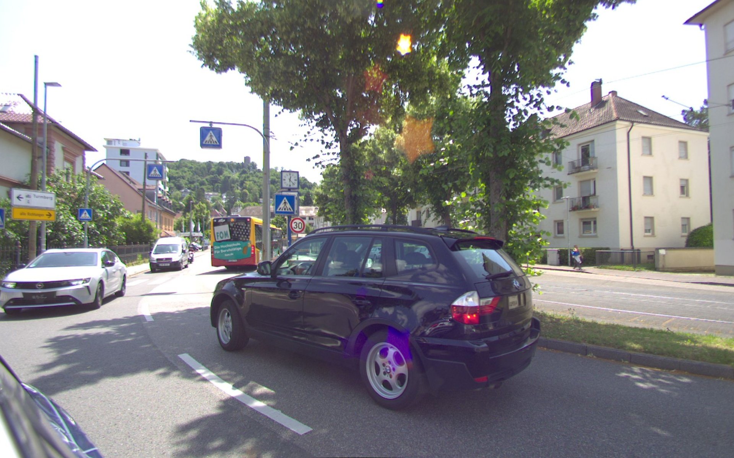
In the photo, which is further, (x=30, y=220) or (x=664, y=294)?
(x=30, y=220)

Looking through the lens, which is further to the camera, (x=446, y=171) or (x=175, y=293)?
(x=446, y=171)

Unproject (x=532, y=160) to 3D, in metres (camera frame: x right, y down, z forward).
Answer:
(2.98, -1.14, 6.65)

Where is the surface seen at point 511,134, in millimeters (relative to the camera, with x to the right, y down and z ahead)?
(2902, -1754, 7353)

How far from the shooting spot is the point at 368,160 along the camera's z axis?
1158 cm

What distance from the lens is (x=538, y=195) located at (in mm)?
8041

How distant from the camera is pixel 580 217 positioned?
1179 inches

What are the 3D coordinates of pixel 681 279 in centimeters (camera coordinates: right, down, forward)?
(1542, 244, 1836)

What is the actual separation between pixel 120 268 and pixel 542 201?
11.7 m

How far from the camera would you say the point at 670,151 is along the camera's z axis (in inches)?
1139

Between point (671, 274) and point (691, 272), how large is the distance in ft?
14.3

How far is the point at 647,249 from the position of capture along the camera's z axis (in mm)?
27671

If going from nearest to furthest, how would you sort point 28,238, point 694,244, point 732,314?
point 732,314 < point 28,238 < point 694,244

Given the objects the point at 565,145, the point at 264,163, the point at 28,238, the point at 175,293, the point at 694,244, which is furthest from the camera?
the point at 694,244

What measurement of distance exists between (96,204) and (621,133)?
3541 cm

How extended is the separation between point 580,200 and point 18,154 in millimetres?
37405

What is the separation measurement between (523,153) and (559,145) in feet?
2.12

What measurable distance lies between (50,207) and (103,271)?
33.5 feet

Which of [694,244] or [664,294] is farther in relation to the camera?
[694,244]

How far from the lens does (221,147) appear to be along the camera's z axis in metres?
15.4

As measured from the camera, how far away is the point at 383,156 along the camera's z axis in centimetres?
2814

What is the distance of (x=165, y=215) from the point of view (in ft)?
221

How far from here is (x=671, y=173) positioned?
94.6 feet
